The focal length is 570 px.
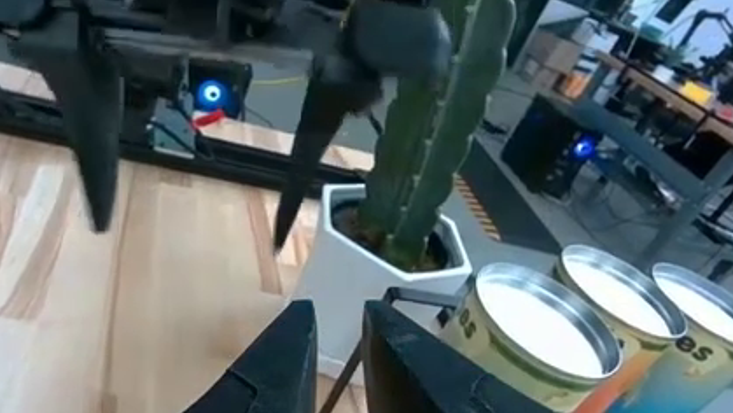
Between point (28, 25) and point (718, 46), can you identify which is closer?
point (28, 25)

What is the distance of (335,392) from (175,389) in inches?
5.32

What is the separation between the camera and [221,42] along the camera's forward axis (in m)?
0.228

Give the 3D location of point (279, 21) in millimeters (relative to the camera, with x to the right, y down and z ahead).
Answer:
(-37, -76, 235)

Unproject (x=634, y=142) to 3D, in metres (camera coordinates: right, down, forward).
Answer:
(1.667, -0.396, 3.825)

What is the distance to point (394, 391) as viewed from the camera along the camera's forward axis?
0.272 feet

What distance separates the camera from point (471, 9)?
0.400m

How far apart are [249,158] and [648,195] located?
375.8cm

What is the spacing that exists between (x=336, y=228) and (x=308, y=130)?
259mm

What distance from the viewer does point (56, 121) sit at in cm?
64.1

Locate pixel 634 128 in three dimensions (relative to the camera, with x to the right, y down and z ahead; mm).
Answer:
(1755, -510, 4032)

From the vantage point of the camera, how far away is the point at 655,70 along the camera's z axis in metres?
4.133

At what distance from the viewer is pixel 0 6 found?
198 mm

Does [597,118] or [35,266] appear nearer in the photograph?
[35,266]

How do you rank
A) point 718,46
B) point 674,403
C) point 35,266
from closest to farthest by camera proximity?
1. point 674,403
2. point 35,266
3. point 718,46

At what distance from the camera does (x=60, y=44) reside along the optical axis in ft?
0.667

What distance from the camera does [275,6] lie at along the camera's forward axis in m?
0.228

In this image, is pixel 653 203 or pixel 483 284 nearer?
pixel 483 284

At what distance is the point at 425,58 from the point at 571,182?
416.1 cm

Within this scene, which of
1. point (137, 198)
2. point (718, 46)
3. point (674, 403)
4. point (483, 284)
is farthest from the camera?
point (718, 46)

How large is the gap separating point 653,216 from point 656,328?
413.1cm

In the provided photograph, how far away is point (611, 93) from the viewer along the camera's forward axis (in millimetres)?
4340

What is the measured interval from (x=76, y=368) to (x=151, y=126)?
377 millimetres
